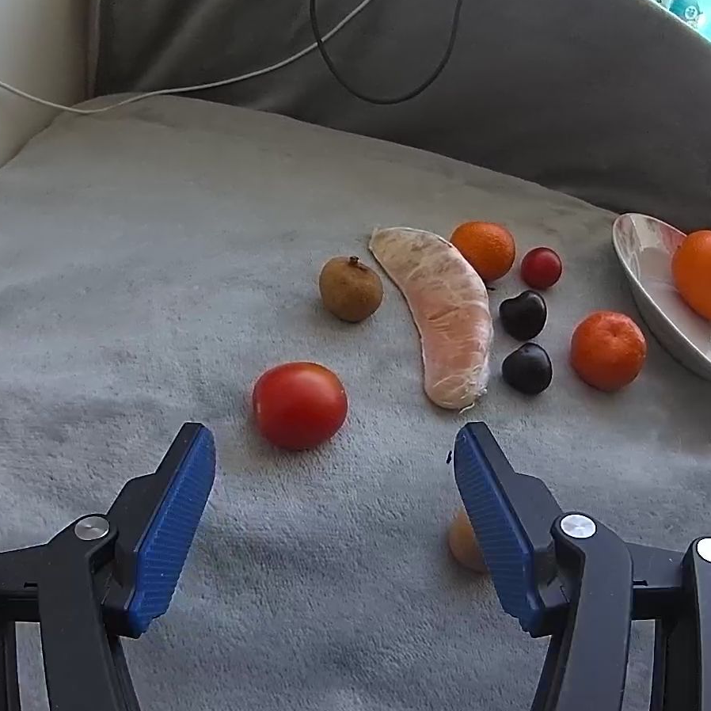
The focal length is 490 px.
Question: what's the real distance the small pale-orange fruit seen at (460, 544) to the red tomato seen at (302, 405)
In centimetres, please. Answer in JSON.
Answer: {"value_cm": 7.2}

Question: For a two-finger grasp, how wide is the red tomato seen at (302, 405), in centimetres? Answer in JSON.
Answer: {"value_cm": 3.3}

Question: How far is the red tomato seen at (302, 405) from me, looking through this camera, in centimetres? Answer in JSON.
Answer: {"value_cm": 16.0}

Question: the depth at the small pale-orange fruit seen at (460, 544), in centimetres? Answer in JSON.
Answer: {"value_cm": 14.5}

